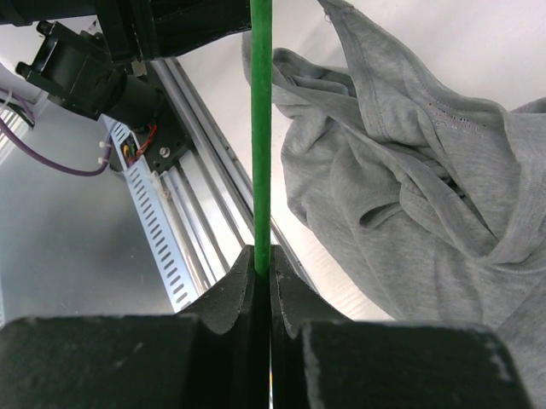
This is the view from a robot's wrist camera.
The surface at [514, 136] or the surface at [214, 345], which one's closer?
the surface at [214, 345]
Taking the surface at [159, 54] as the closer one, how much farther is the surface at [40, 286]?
0.333 meters
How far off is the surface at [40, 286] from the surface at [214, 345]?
0.614 meters
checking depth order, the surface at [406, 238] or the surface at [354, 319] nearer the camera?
the surface at [406, 238]
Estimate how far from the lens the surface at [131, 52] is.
0.175 meters
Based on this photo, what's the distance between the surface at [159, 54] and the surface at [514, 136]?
0.213 meters
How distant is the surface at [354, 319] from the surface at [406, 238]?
0.098 meters
